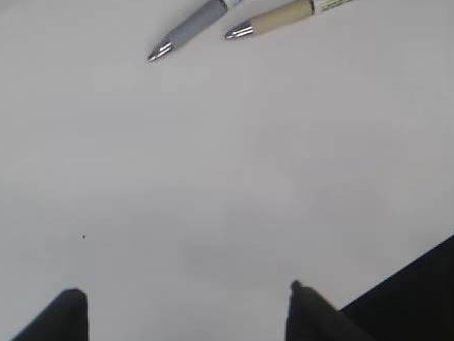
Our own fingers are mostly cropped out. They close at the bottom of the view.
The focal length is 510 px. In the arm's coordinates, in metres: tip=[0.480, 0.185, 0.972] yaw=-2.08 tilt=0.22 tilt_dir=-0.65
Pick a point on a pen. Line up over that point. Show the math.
Pen: pixel (265, 24)
Spot straight below the gripper: (172, 191)
Error right in the picture ~ 0.056 m
Error up in the picture ~ 0.105 m
Picture right, in the arm's axes = (cos(yaw), sin(yaw)) = (cos(-2.08), sin(-2.08)) = (-0.487, -0.873)
Picture up, in the arm's axes = (-sin(yaw), cos(yaw)) = (0.873, -0.487)
Move = error right * picture right + error up * picture up = 0.056 * (-0.487, -0.873) + 0.105 * (0.873, -0.487) = (0.064, -0.100) m
Target = tip + move = (0.480, 0.185) + (0.064, -0.100) = (0.544, 0.085) m
Distance to move = sqrt(0.064**2 + (-0.100)**2) = 0.119 m
Lined up before moving (within 0.02 m)? 0.119 >= 0.02, so no
